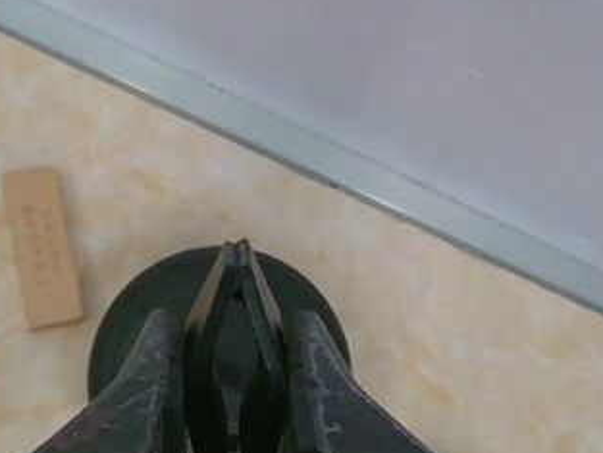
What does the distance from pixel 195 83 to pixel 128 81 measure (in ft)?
0.119

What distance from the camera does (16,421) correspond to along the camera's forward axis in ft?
1.212

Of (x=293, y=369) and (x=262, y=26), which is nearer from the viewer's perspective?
(x=293, y=369)

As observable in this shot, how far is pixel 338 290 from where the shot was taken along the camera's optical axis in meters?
0.439

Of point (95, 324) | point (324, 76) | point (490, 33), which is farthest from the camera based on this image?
point (324, 76)

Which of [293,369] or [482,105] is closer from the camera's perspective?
[293,369]

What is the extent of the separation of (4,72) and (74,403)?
0.170 metres

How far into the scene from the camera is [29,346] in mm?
381

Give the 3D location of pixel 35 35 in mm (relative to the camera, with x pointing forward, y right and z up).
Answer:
(435, -141, 101)

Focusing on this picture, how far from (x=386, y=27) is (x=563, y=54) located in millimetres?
77

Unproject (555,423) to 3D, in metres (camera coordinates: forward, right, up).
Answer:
(0.456, 0.137, -0.106)

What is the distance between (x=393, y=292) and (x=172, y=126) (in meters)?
0.147

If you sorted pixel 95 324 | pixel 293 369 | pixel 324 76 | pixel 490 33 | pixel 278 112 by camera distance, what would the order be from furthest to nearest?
1. pixel 278 112
2. pixel 324 76
3. pixel 95 324
4. pixel 490 33
5. pixel 293 369

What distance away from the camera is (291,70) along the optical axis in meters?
0.427

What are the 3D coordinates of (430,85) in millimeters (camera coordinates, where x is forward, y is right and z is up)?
(403, 62, 68)

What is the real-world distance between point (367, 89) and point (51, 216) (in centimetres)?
16.7

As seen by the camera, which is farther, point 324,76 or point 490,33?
point 324,76

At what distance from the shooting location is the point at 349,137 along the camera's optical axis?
462mm

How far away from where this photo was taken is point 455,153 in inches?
17.53

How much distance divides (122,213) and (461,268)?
18.8 centimetres

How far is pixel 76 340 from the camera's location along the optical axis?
38.8 cm

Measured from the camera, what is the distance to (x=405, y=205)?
0.471 meters

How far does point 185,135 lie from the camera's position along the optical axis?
438mm
